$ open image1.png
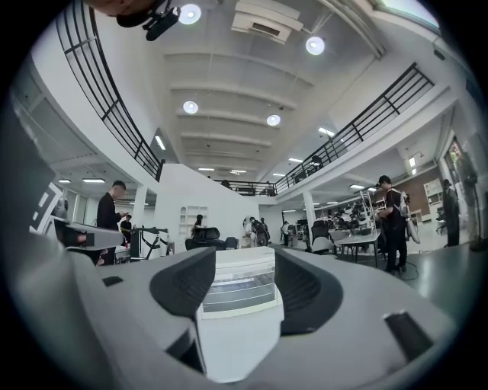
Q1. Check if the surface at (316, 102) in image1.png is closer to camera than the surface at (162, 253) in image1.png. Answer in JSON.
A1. {"value": false}

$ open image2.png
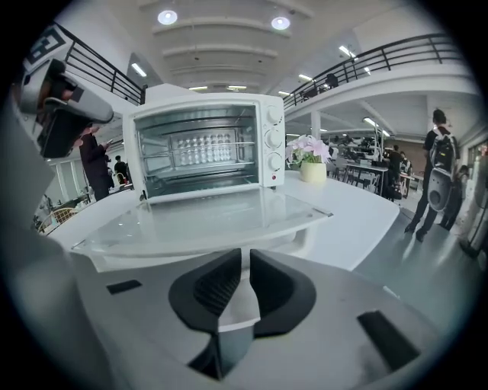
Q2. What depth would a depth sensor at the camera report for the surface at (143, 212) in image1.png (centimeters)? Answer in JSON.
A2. {"value_cm": 287}

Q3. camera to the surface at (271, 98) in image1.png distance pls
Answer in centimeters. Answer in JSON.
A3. {"value_cm": 414}

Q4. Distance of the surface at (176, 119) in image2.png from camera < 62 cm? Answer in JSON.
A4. {"value": true}

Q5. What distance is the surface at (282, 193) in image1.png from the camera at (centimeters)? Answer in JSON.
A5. {"value_cm": 606}

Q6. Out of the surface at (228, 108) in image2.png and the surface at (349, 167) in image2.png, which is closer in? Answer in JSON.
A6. {"value": "surface at (228, 108) in image2.png"}

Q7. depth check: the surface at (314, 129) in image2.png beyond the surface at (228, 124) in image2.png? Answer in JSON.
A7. {"value": true}

